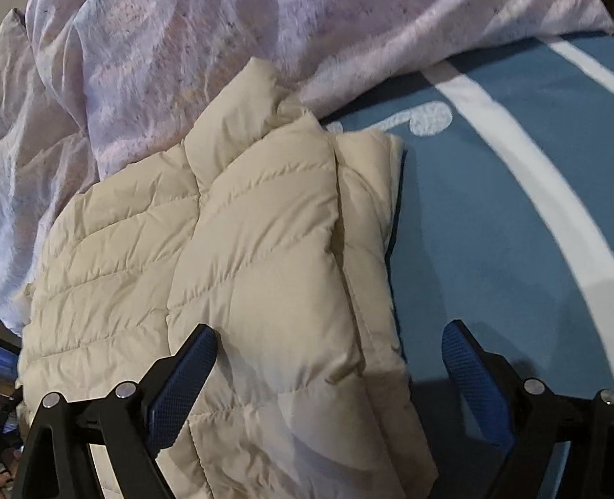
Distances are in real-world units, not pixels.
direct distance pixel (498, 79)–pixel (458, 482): 24.6 centimeters
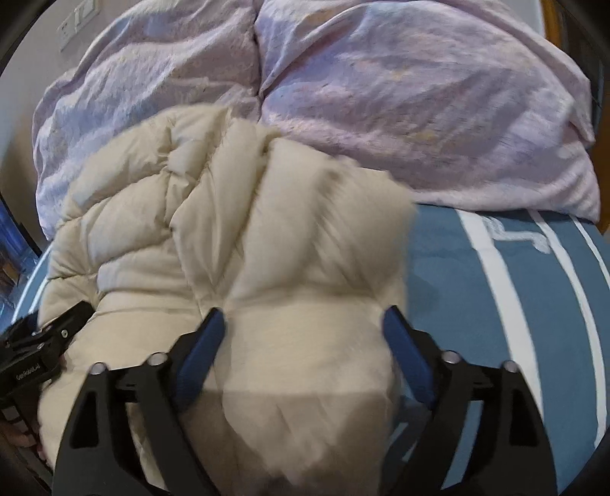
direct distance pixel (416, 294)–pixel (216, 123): 18.1 centimeters
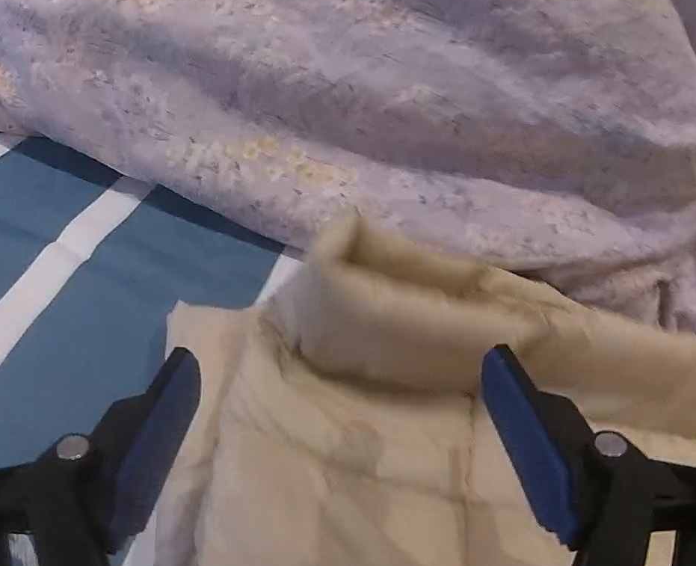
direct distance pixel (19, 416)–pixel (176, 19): 23.7 centimeters
